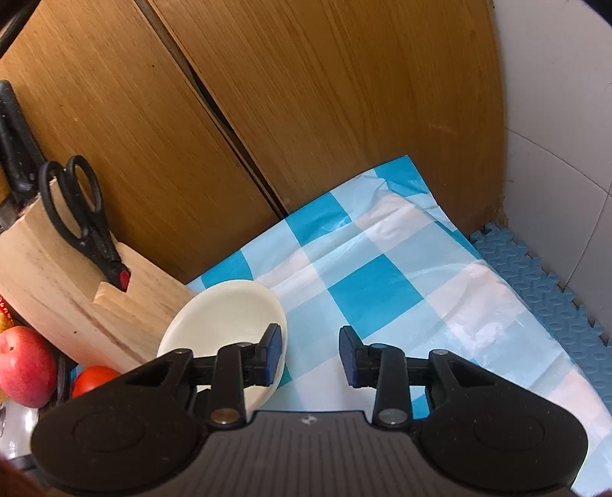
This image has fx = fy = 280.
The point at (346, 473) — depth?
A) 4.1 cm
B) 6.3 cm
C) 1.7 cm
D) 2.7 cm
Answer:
A)
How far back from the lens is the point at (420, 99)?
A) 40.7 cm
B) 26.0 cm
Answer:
B)
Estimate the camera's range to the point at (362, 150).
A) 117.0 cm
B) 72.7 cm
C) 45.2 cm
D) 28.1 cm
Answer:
D)
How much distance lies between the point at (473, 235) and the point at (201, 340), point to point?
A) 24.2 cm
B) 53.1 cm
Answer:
B)
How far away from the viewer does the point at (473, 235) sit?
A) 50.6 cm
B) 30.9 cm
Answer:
A)
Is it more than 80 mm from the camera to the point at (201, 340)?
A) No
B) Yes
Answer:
B)
